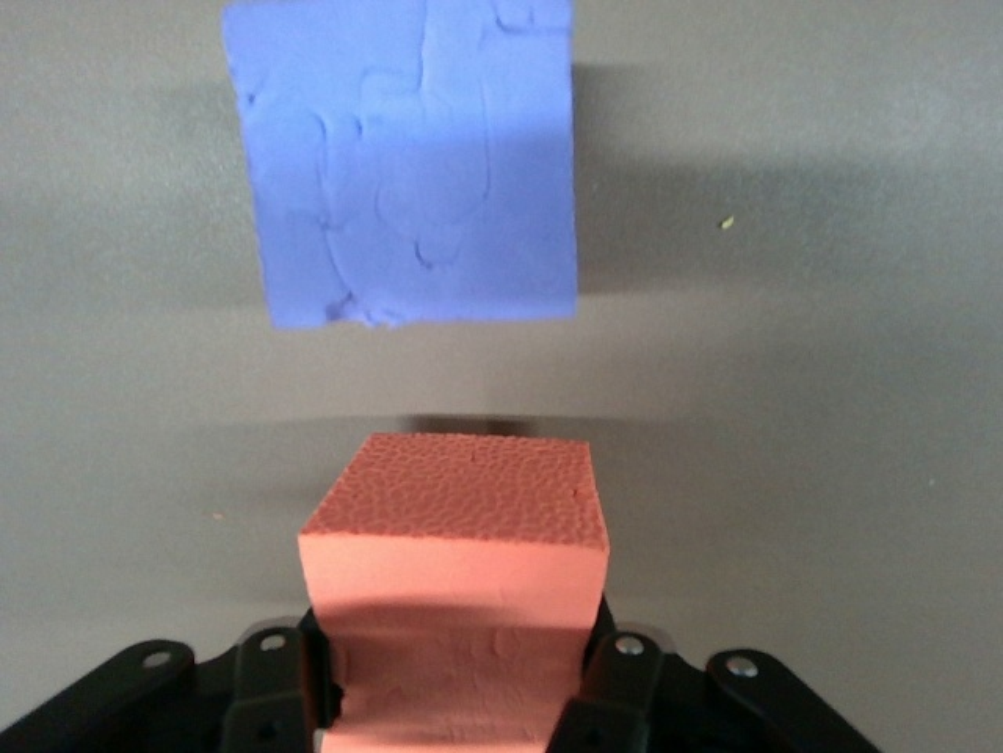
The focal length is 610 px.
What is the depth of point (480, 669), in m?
0.124
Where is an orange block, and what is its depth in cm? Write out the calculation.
Pixel: (455, 549)
Endpoints: (309, 593), (601, 593)
Apparent span = 601 - 309 = 292 px
True span ≈ 5.7 cm
Distance from the camera = focal length · true span / apparent span = 610 · 5.7 / 292 = 11.9 cm
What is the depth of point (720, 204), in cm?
16.9
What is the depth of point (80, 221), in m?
0.170
